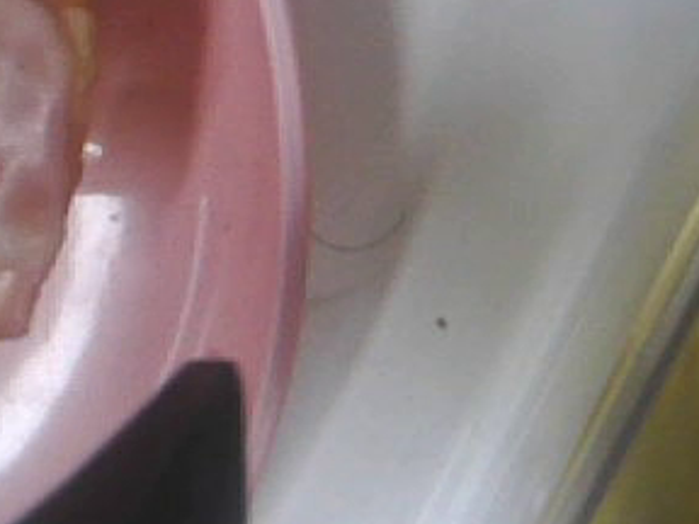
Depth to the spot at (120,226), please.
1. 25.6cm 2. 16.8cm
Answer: 2
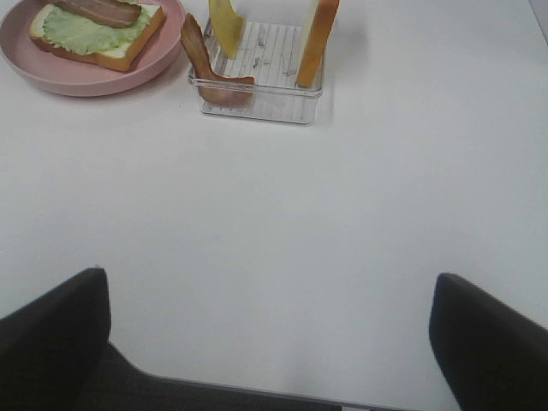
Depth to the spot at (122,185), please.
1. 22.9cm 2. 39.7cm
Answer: 2
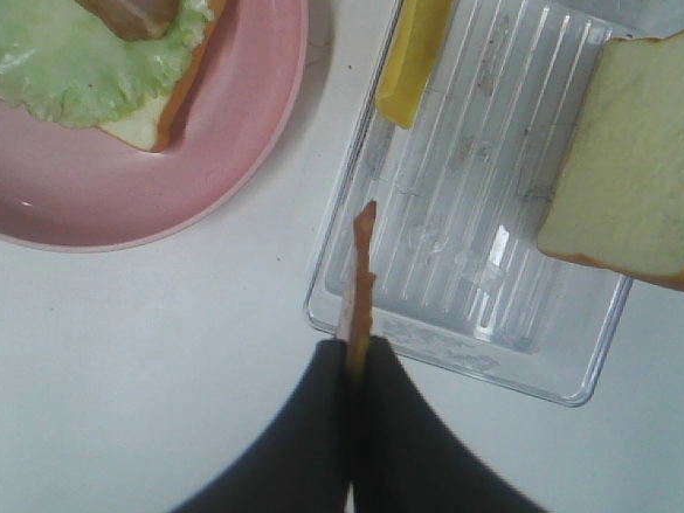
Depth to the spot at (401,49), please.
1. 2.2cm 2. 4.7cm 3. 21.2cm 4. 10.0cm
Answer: 3
